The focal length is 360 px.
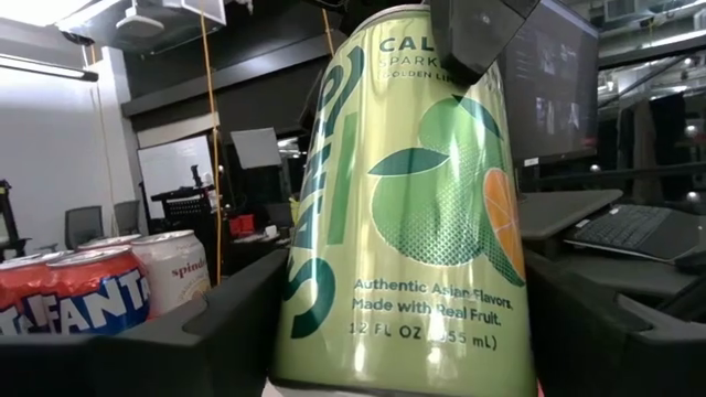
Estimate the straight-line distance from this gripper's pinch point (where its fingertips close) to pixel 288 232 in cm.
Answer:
218.0

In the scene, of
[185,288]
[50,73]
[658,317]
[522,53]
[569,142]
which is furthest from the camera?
[50,73]

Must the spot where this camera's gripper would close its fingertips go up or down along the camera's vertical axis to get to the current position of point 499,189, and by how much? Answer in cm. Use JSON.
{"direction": "up", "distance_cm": 2.2}

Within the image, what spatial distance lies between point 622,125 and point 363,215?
3586mm

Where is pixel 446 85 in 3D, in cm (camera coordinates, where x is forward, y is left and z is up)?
(9.5, -2.4, 3.1)

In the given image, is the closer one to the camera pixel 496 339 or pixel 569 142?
pixel 496 339

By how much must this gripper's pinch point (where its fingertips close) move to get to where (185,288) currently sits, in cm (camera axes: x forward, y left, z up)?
(21.3, 16.5, -5.9)

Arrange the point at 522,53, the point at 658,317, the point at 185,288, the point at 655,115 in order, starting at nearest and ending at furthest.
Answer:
the point at 658,317 < the point at 185,288 < the point at 522,53 < the point at 655,115

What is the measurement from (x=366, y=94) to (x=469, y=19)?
0.039 metres

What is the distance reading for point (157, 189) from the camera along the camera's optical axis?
11.901 feet

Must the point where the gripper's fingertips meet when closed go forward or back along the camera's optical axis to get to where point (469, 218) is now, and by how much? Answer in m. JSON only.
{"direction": "back", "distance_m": 0.031}

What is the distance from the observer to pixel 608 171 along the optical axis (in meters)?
2.925

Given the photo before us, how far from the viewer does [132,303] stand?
0.884ft

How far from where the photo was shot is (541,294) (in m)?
0.083

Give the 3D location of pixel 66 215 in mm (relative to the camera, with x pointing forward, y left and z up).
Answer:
(3324, 2725, -129)

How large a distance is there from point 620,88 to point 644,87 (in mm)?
155

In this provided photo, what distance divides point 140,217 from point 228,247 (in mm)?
2263

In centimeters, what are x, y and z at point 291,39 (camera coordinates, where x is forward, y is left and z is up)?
(296.5, 53.7, 135.8)

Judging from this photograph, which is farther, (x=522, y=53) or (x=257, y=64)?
(x=257, y=64)

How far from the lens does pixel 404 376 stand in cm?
6.4

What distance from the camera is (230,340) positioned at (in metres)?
0.068

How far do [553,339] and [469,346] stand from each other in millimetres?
26

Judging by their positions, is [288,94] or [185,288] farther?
[288,94]

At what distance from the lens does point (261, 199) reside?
10.481 ft

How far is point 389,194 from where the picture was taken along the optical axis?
0.079 m

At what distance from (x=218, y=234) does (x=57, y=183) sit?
2.318m

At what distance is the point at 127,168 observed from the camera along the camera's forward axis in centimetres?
380.5
